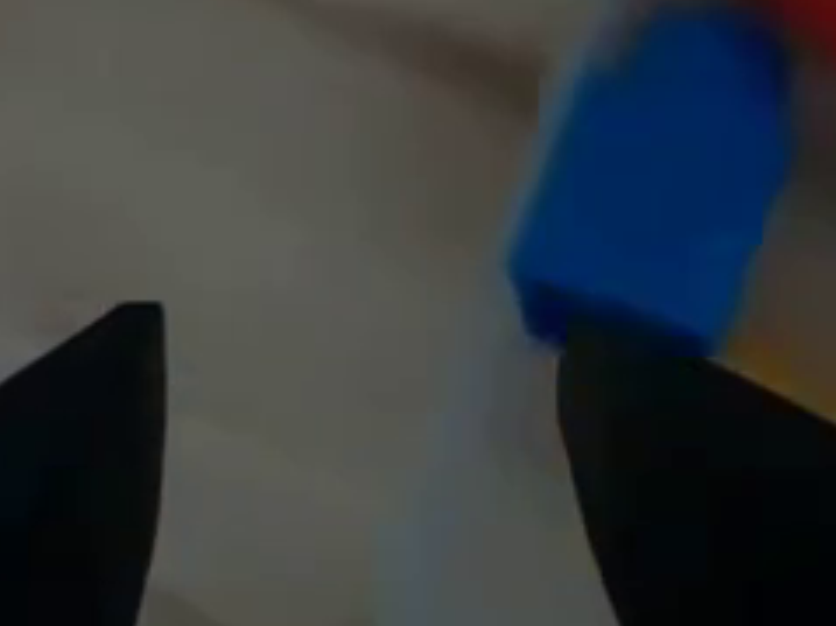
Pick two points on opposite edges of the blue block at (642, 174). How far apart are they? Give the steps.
Physical span ≈ 3.5 cm
Opposite edges: (547, 141), (768, 218)
Span in the image = √((768 − 547)² + (218 − 141)²) = 234 px
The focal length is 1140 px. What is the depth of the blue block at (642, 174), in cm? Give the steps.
Depth = focal length × physical span / span in the image = 1140 × 3.5 / 234 = 17.1 cm
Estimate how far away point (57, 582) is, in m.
0.069
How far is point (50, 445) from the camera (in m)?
0.074
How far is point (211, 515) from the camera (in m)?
0.251
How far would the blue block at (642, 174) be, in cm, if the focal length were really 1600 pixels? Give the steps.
Depth = focal length × physical span / span in the image = 1600 × 3.5 / 234 = 23.9 cm
